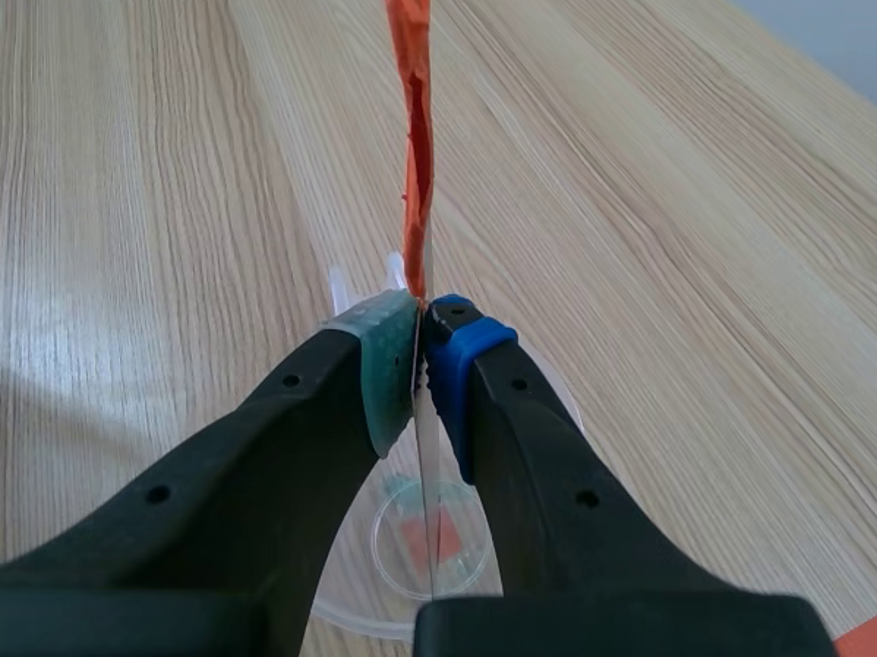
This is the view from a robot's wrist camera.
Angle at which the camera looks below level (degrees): 58 deg
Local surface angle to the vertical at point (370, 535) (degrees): 90 deg
